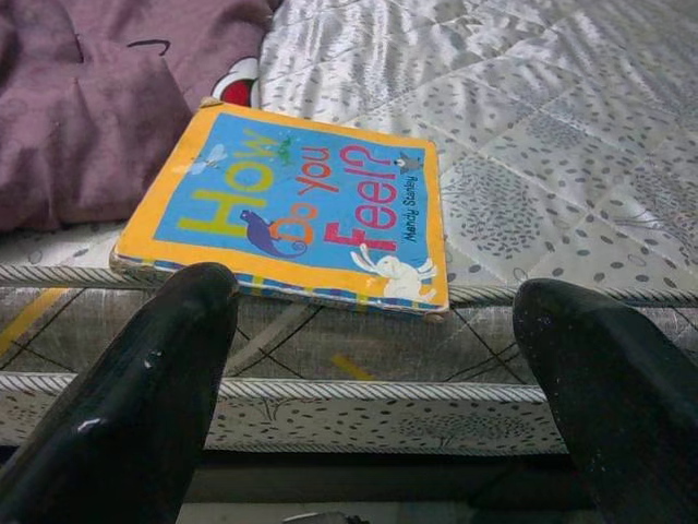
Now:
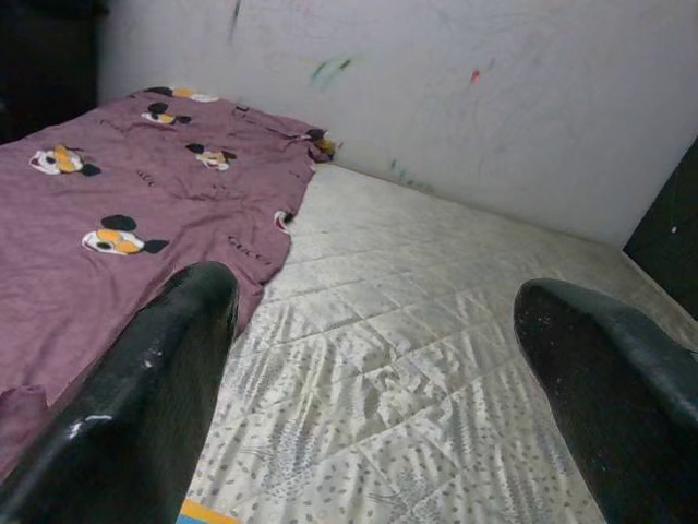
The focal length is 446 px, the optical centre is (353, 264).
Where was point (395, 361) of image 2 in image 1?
[472, 11]
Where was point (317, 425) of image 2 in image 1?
[402, 62]
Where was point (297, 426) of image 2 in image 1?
[379, 63]
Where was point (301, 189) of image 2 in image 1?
out of view
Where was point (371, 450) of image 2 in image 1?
[473, 72]
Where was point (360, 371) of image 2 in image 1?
[434, 21]
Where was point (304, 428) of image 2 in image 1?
[388, 64]
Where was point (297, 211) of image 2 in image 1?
out of view
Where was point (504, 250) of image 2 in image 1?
out of view
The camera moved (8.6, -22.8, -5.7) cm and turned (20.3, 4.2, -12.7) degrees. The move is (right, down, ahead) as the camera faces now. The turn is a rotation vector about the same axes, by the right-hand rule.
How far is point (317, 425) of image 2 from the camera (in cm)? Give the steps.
In image 1: (402, 62)
Lens distortion: small
Without the rotation = (402, 62) rotated by (-20.3, -4.2, 12.7) degrees = (389, 242)
Parallax in y = 242 - 425 = -183 px
Pixels from centre = 242 - 264 = -22 px
Depth = (focal length * move down - pixels from centre * move ahead) / parallax = (446 * (-22.8) - (-22) * (-5.7)) / (-183) = (-10168.8 - 125.4) / (-183) = -10294.2 / (-183) = 56.3 cm
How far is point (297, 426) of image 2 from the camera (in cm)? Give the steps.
In image 1: (379, 63)
Lens distortion: small
Without the rotation = (379, 63) rotated by (-20.3, -4.2, 12.7) degrees = (368, 238)
Parallax in y = 238 - 426 = -188 px
Pixels from centre = 238 - 264 = -26 px
Depth = (focal length * move down - pixels from centre * move ahead) / parallax = (446 * (-22.8) - (-26) * (-5.7)) / (-188) = (-10168.8 - 148.2) / (-188) = -10317 / (-188) = 54.9 cm
